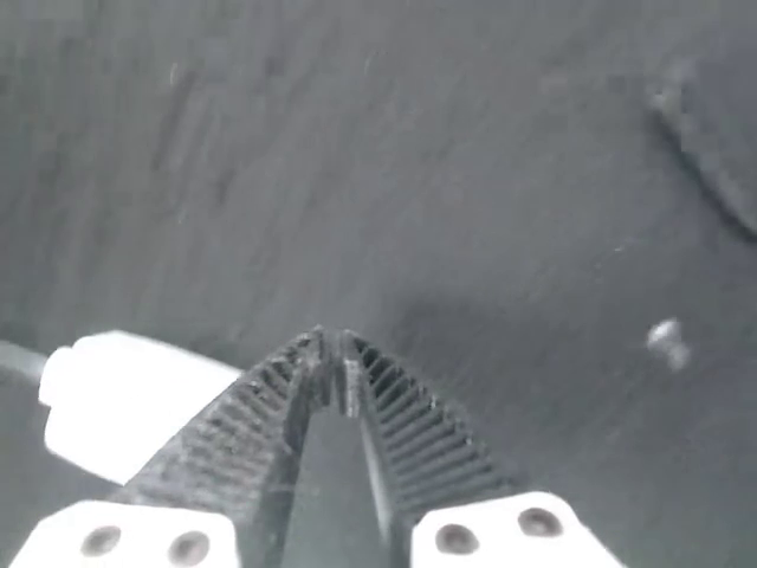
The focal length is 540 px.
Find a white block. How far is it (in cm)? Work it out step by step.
Position in the image: (130, 397)
Edges: (82, 469), (128, 333)
Size in pixels = √((128 − 82)² + (469 − 333)²) = 144 px
Real size ≈ 4.0 cm
Depth = focal length × real size ÷ size in pixels = 540 × 4.0 ÷ 144 = 15.0 cm
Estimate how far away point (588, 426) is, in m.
0.14
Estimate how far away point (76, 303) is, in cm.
14.7
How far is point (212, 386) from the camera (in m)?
0.14
